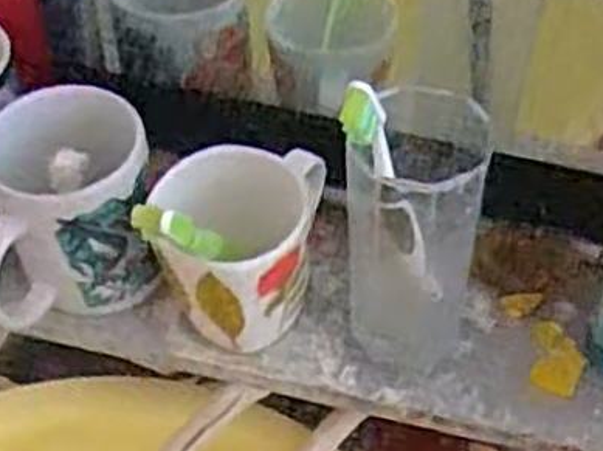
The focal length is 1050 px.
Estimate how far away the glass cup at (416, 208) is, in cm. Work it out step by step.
Edge pixels: (425, 86), (380, 363)
Real span ≈ 13.6 cm
Span in the image = √((425 − 380)² + (363 − 86)²) = 281 px
Distance = focal length × real span ÷ span in the image = 1050 × 13.6 ÷ 281 = 50.8 cm
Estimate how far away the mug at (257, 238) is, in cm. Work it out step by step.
Edge pixels: (235, 144), (236, 352)
Real span ≈ 10.7 cm
Span in the image = √((236 − 235)² + (352 − 144)²) = 208 px
Distance = focal length × real span ÷ span in the image = 1050 × 10.7 ÷ 208 = 54.0 cm
